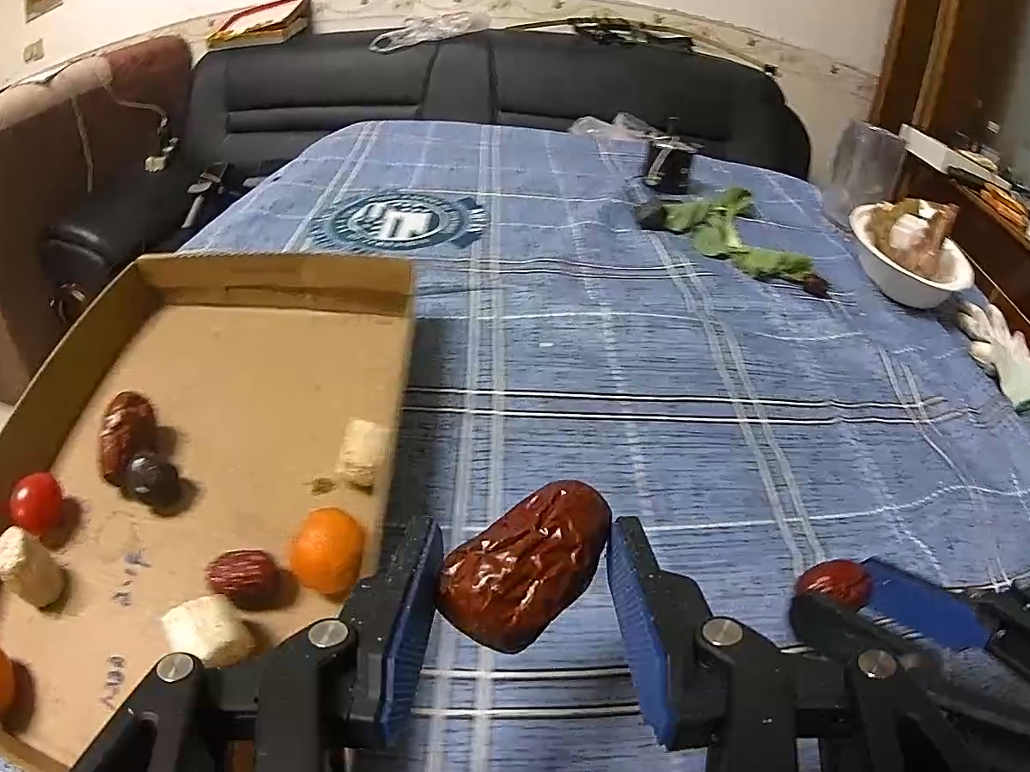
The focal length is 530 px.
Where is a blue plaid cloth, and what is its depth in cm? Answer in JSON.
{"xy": [700, 373], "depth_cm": 31.3}
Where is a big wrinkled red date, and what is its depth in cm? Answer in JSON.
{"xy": [524, 567], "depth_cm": 10.1}
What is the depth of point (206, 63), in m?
1.15
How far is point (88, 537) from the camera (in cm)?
17.2
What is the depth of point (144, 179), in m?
1.10
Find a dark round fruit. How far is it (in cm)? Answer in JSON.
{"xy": [150, 478], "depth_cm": 18.3}
